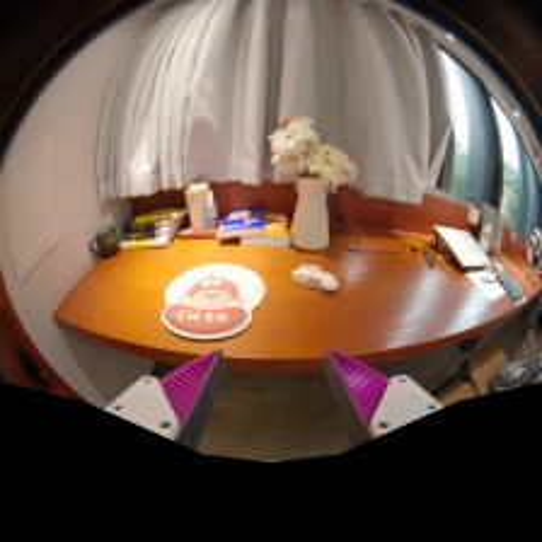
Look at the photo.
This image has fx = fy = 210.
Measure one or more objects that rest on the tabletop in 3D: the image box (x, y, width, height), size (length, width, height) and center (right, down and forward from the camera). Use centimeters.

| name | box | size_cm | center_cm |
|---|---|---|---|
| pink cartoon placemat | [162, 264, 104, 75] | [22.5, 22.3, 2.1] | [-12.5, 5.0, 43.8] |

